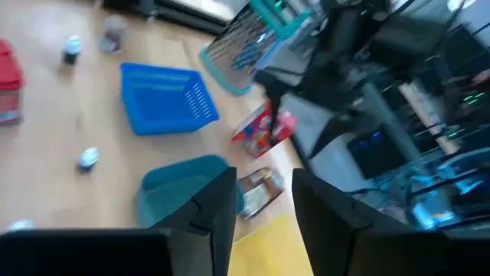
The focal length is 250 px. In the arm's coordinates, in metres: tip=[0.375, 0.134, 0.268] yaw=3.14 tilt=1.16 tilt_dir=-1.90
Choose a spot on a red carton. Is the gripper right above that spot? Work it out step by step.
Red carton: pixel (250, 134)
Where the gripper would land: below the image
Error right in the image ≈ 0.173 m
Error up in the image ≈ 0.272 m
Image right, in the arm's axes = (cos(yaw), sin(yaw)) = (cos(3.14), sin(3.14)) = (-1.000, 0.002)
Image up, in the arm's axes = (-sin(yaw), cos(yaw)) = (-0.002, -1.000)
Move = error right * image right + error up * image up = 0.173 * (-1.000, 0.002) + 0.272 * (-0.002, -1.000) = (-0.174, -0.272) m
New position = tip + move = (0.375, 0.134) + (-0.174, -0.272) = (0.201, -0.138) m
Length of the move = sqrt((-0.174)^2 + (-0.272)^2) = 0.323 m
Lined up (within 0.02 m)? 0.323 >= 0.02, so no
